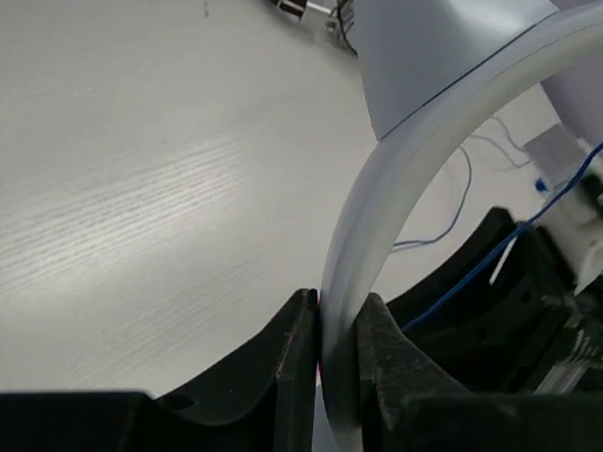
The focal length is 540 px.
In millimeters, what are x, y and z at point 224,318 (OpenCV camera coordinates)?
(-61, 75, 443)

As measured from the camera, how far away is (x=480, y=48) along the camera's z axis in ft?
0.366

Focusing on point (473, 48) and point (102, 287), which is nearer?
point (473, 48)

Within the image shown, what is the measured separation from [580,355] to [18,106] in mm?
422

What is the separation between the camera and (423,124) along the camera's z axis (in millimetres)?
116

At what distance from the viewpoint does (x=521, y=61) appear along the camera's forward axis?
0.358 ft

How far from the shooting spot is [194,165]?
0.474 metres

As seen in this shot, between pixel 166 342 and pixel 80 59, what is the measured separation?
0.785 feet

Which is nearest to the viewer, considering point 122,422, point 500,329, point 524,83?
point 122,422

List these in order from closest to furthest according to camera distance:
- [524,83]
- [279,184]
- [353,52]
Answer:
[524,83] → [279,184] → [353,52]

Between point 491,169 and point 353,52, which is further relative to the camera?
point 491,169

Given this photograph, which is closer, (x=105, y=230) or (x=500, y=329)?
(x=500, y=329)

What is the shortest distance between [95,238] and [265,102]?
208 millimetres

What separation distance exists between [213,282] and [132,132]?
14.0cm

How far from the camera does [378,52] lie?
12.8 centimetres

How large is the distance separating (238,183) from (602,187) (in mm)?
314

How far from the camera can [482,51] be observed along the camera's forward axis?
4.39 inches

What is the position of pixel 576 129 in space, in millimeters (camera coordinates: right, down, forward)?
(410, -144, 766)

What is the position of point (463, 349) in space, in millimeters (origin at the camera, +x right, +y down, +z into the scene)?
(90, 69, 289)

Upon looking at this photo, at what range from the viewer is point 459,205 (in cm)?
60.9

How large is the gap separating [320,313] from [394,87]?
0.056 metres

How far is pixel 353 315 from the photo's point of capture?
0.124 metres

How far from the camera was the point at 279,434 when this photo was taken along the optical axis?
0.258ft
